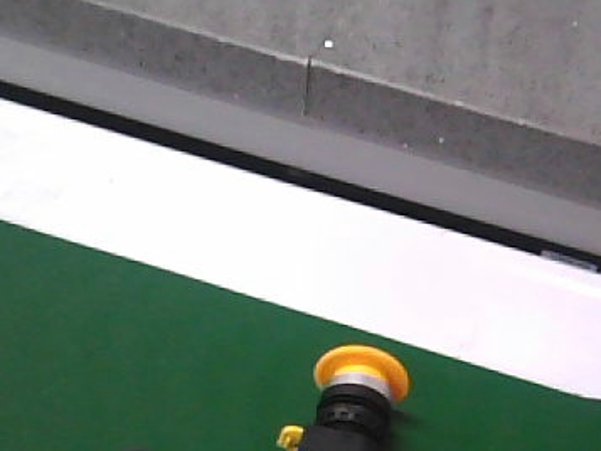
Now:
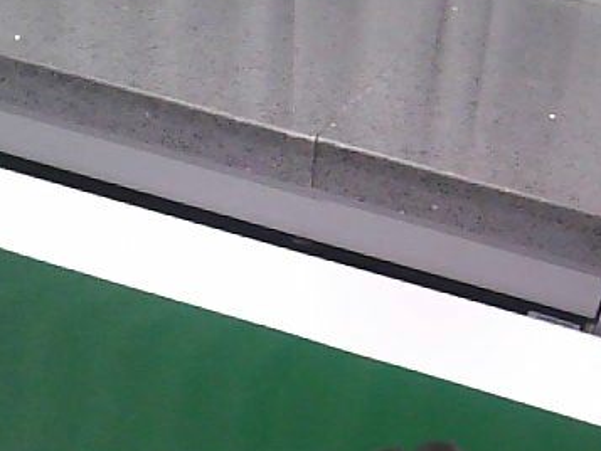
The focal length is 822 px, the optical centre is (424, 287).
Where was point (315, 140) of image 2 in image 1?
[308, 64]
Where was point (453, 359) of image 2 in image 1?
[460, 308]
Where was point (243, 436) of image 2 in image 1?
[224, 431]
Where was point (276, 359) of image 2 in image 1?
[263, 335]
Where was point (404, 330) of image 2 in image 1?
[408, 275]
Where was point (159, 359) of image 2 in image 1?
[133, 338]
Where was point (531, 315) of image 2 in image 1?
[544, 255]
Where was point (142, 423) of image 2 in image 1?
[114, 418]
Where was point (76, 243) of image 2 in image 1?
[54, 177]
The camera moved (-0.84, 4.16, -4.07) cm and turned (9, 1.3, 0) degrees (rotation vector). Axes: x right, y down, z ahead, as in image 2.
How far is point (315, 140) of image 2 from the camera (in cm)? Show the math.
Same point in image 1: (308, 64)
Lens distortion: small
Without the rotation = (308, 64) rotated by (-9, -1.3, 0) degrees = (293, 198)
Shift in y = 198 − 140 = 58 px
Pixels from centre = 198 − 287 = -89 px
Depth = (focal length × move down − pixels from centre × move ahead) / shift = (822 × 4.16 − (-89) × (-4.07)) / 58 = (3419.52 − 362.23) / 58 = 3057.29 / 58 = 52.7 cm
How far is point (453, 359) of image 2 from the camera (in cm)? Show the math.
Same point in image 1: (460, 308)
Lens distortion: small
Without the rotation = (460, 308) rotated by (-9, -1.3, 0) degrees = (442, 439)
Shift in y = 439 − 359 = 80 px
Pixels from centre = 439 − 287 = 152 px
Depth = (focal length × move down − pixels from centre × move ahead) / shift = (822 × 4.16 − 152 × (-4.07)) / 80 = (3419.52 − (-618.64)) / 80 = 4038.16 / 80 = 50.5 cm
